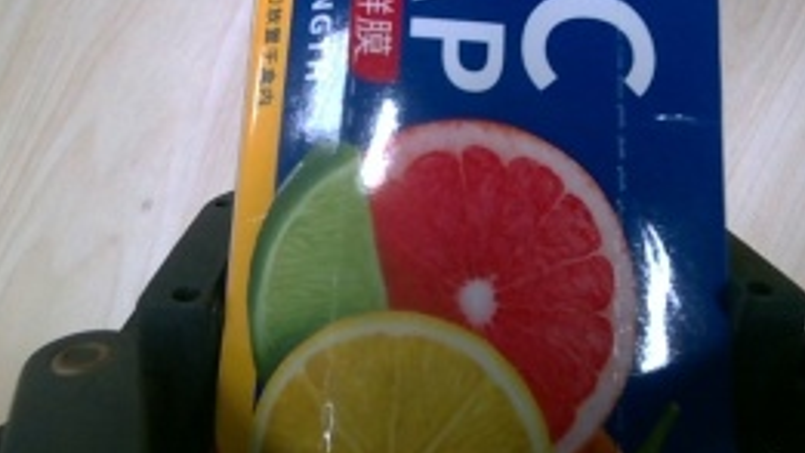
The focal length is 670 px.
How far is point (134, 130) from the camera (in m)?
0.213
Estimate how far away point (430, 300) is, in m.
0.071
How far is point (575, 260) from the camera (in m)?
0.073
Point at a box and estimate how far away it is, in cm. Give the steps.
Location: (473, 386)
Edges: (239, 186), (720, 186)
Size in pixels = 720 - 239 = 481 px
Physical size: about 5.5 cm
Depth = focal length * physical size / size in pixels = 670 * 5.5 / 481 = 7.7 cm
